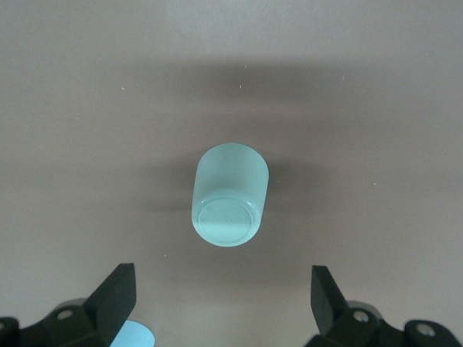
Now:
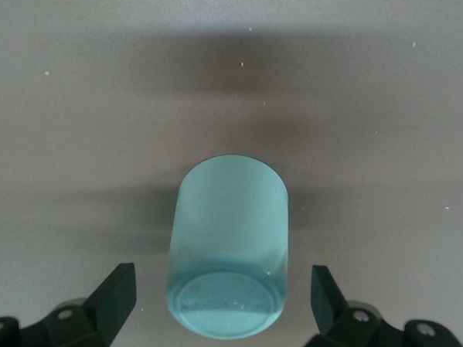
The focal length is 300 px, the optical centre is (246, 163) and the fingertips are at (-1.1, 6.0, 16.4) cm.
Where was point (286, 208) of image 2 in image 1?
[267, 178]
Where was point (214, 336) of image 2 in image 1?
[218, 244]
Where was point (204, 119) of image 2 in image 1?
[217, 119]
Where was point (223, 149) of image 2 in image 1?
[228, 139]
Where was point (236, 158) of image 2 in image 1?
[235, 144]
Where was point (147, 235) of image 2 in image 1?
[174, 196]
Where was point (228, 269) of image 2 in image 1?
[228, 197]
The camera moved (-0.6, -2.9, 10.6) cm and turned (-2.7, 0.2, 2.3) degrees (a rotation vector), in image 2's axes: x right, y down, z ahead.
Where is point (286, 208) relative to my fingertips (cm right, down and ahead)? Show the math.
Match in image 1: (267, 178)
Lens distortion: small
Corrected for the turn = (267, 178) rotated by (2.7, -0.2, -2.3) degrees = (266, 163)
Shift in y = 163 - 208 = -45 px
Pixels from centre = 163 - 163 = 0 px
Depth = (focal length * move down - pixels from centre * move ahead) / shift = (300 * (-2.9) - 0 * 10.6) / (-45) = (-870 - 0) / (-45) = -870 / (-45) = 19.3 cm
Right of the camera = (x - centre x) * depth / focal length = (286 - 246) * 19.3 / 300 = 2.6 cm
Down from the camera = (y - centre y) * depth / focal length = (208 - 163) * 19.3 / 300 = 2.9 cm
Offset = (right, down, depth) - fingertips = (2.6, 2.9, 19.3) - (-1.1, 6.0, 16.4) = (3.7, -3.1, 2.9) cm
If I closed now, would that point be between the fingertips? no
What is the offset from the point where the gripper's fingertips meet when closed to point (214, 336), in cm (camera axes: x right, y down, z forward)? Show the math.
Match in image 1: (218, 244)
Lens distortion: small
Corrected for the turn = (218, 244) rotated by (2.7, -0.2, -2.3) degrees = (220, 230)
Shift in y = 230 - 336 = -106 px
Pixels from centre = 230 - 163 = 67 px
Depth = (focal length * move down - pixels from centre * move ahead) / shift = (300 * (-2.9) - 67 * 10.6) / (-106) = (-870 - 710.2) / (-106) = -1580.2 / (-106) = 14.9 cm
Right of the camera = (x - centre x) * depth / focal length = (214 - 246) * 14.9 / 300 = -1.6 cm
Down from the camera = (y - centre y) * depth / focal length = (336 - 163) * 14.9 / 300 = 8.6 cm
Offset = (right, down, depth) - fingertips = (-1.6, 8.6, 14.9) - (-1.1, 6.0, 16.4) = (-0.5, 2.6, -1.5) cm
If I closed now, would that point be between the fingertips? no
